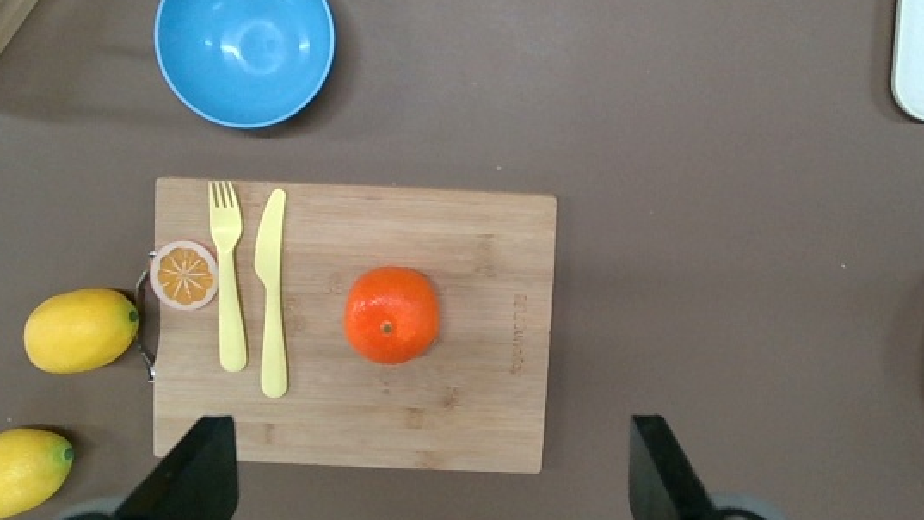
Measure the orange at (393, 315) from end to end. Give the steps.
True size ≈ 7.2 cm
Endpoints: (393, 267), (393, 364)
Size in the image = 364 − 267 = 97 px
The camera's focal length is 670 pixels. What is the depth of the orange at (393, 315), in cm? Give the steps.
Distance = focal length × true size / size in the image = 670 × 7.2 / 97 = 49.7 cm
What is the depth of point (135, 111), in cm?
55.2
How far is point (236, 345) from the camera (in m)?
0.55
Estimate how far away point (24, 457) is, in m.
0.53
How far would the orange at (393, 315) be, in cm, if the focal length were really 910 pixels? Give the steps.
Distance = focal length × true size / size in the image = 910 × 7.2 / 97 = 67.5 cm
